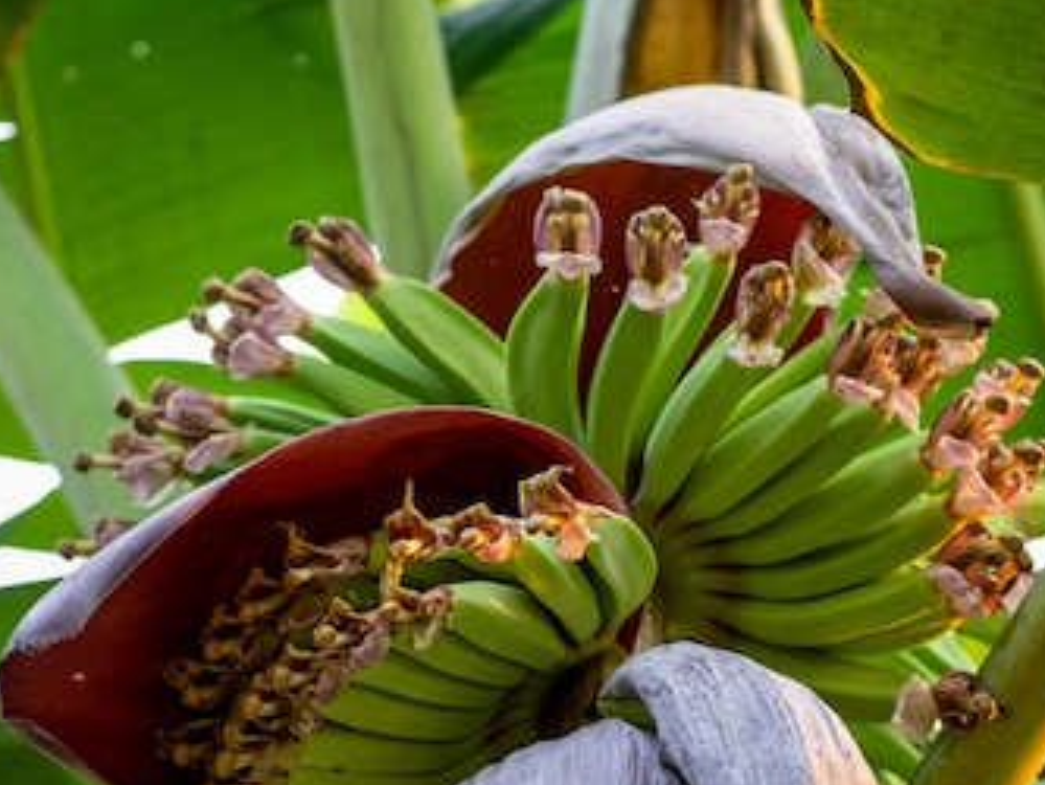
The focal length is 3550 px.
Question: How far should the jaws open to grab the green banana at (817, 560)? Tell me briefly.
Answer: Probably around 2 centimetres.

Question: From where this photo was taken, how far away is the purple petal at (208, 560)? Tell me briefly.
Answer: The camera is 100 centimetres from the purple petal at (208, 560).

